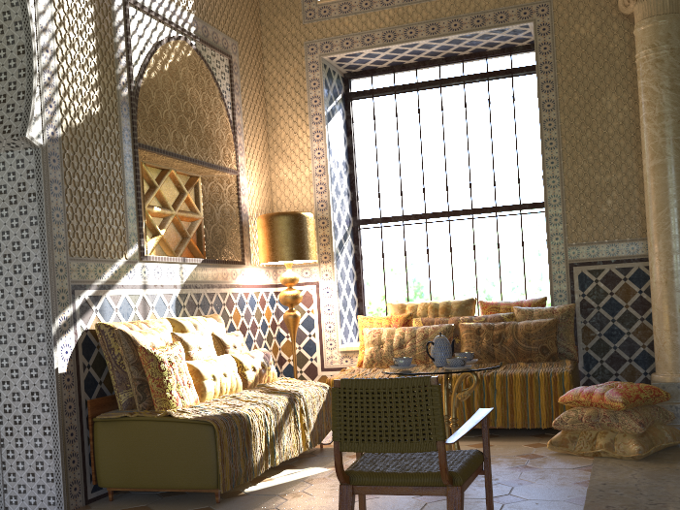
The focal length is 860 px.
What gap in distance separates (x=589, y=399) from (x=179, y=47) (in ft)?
19.1

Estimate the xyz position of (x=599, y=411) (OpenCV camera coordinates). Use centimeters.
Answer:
(251, 152, 828)

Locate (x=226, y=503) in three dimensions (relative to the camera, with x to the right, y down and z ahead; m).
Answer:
(-0.96, 2.10, 7.12)

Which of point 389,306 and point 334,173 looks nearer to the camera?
point 389,306

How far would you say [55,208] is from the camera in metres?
7.38

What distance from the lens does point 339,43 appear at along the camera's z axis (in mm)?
11739

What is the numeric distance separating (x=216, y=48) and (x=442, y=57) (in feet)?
11.0

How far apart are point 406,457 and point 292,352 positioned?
18.9 feet

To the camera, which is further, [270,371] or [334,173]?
[334,173]

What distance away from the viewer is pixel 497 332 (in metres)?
10.2

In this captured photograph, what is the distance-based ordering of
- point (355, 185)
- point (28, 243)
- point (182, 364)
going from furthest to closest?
point (355, 185) → point (182, 364) → point (28, 243)

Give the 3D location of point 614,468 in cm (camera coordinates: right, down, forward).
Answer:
(245, 191, 762)

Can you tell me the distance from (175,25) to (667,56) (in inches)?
213

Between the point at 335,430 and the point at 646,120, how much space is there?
21.1ft

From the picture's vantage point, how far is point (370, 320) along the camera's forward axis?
11.0 metres

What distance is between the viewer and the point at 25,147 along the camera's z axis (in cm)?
726

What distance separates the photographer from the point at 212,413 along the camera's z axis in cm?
735

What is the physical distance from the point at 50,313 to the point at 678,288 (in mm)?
6518

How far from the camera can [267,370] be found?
9357mm

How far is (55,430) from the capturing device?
7088mm

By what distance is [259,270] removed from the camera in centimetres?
1138

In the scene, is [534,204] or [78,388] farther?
[534,204]

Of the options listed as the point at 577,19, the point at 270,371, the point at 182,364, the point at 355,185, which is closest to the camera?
the point at 182,364
